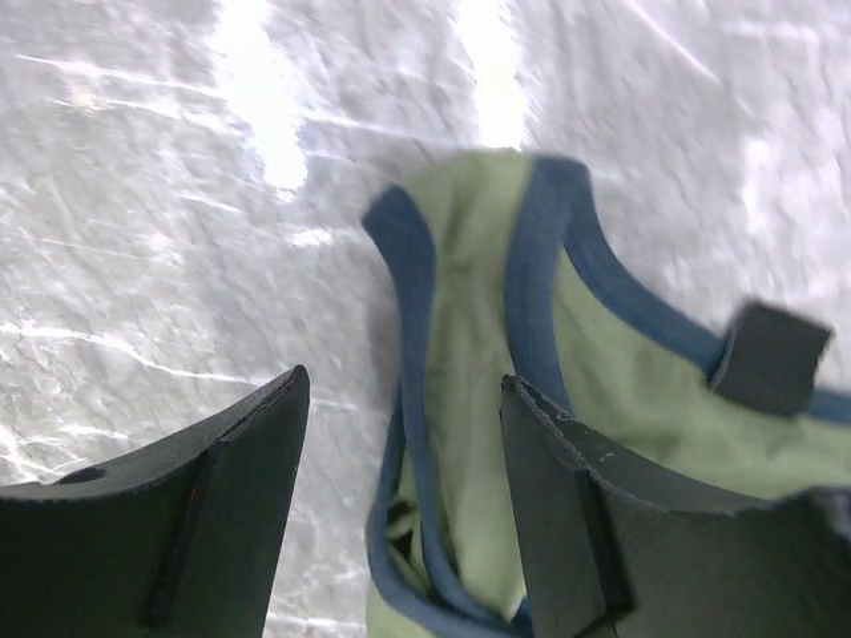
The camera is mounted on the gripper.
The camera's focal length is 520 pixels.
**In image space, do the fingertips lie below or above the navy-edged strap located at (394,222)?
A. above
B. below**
B

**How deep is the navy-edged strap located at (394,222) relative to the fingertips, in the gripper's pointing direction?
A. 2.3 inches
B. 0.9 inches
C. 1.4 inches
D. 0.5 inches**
A

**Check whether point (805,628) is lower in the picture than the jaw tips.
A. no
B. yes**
B

